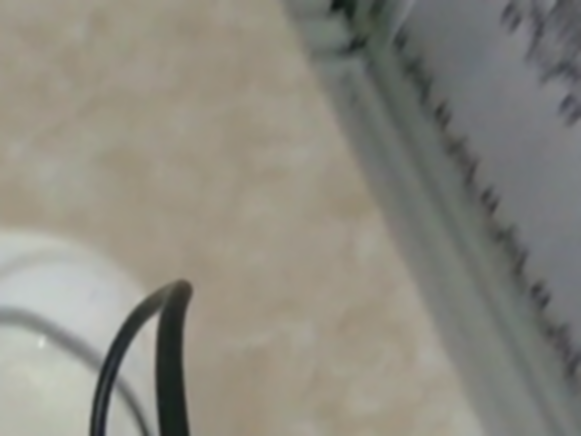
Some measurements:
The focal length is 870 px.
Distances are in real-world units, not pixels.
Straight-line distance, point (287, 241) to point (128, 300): 12.3 cm.
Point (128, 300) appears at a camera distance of 28.4 cm.
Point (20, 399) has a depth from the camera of 31.4 cm.
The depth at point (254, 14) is 47.0 cm.
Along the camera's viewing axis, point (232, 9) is 46.7 cm out.
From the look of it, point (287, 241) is 39.5 cm from the camera.
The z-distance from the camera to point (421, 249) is 44.7 cm.
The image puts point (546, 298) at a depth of 46.0 cm.
